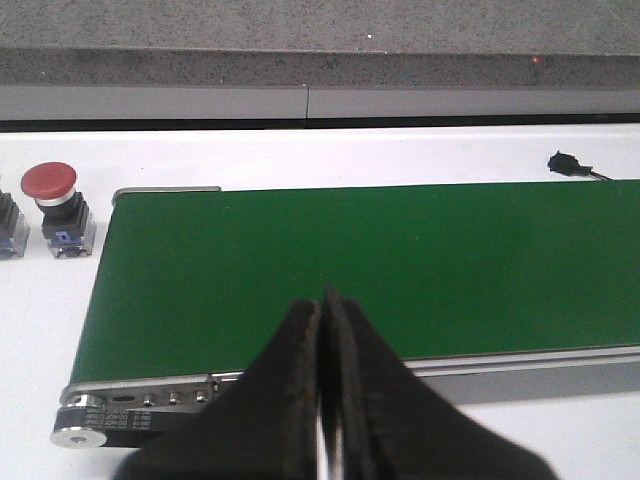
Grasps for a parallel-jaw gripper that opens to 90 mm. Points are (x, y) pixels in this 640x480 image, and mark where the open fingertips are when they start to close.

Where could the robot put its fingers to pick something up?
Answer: [[19, 220], [99, 193]]

